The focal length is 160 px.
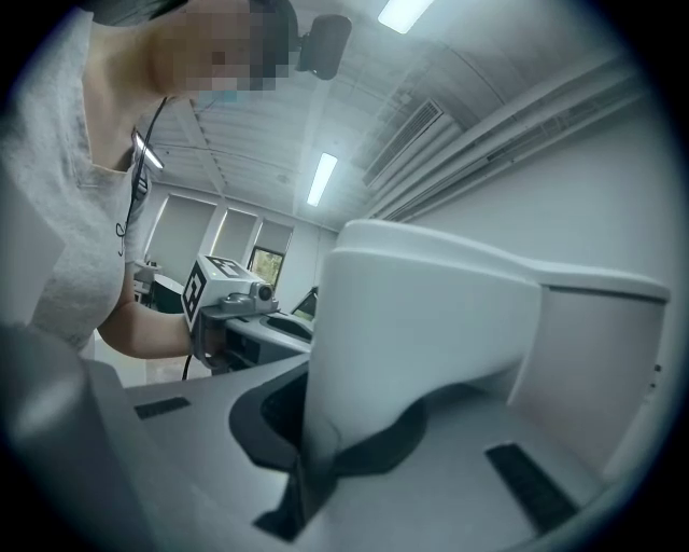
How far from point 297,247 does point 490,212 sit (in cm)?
329.5

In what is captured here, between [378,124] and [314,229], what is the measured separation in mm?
2544

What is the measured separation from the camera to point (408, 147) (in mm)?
1282

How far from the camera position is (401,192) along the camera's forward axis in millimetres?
1814

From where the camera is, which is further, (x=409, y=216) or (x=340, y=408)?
(x=409, y=216)

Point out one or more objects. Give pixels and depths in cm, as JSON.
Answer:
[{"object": "handle", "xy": [410, 325], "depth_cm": 4.7}]

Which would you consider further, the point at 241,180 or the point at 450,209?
the point at 241,180

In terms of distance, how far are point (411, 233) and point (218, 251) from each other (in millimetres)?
4154

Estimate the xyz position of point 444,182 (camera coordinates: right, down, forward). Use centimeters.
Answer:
(112.6, -100.3, 153.8)

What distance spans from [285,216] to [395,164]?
2689mm

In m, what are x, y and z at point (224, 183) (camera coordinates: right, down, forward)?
(-2.481, -1.813, 2.673)

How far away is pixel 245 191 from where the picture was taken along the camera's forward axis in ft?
9.491

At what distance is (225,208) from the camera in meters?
3.036

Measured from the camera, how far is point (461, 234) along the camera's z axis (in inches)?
55.05

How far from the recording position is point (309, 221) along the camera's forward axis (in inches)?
144.69

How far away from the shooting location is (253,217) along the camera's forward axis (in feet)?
10.814

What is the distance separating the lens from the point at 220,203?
299.7 centimetres

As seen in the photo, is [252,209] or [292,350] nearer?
[292,350]
